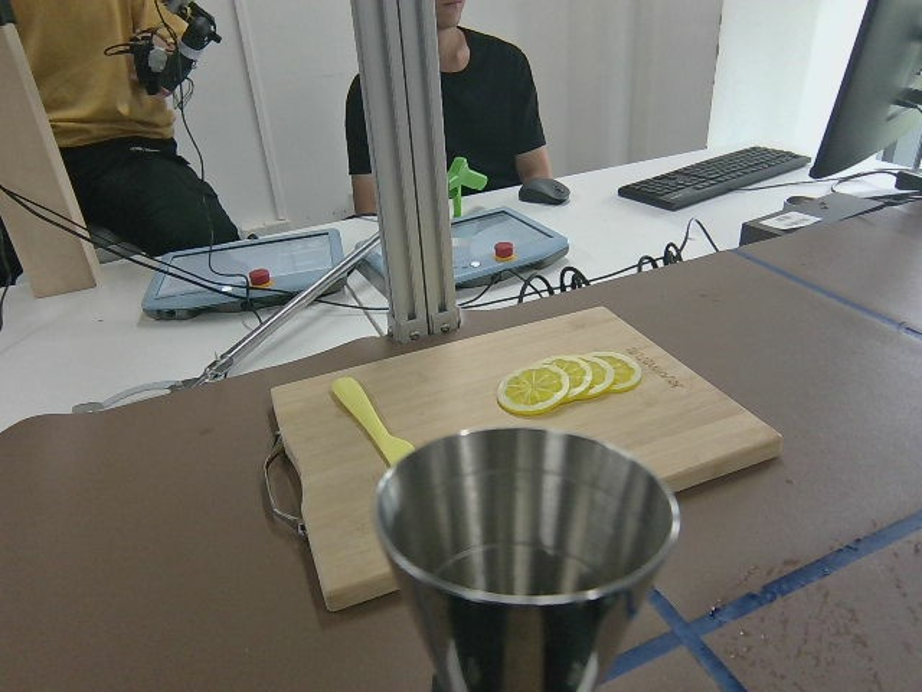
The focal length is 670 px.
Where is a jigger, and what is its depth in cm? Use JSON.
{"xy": [526, 537], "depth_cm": 16.6}
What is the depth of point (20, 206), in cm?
101.1
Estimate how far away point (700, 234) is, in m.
1.131
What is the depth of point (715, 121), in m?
2.271
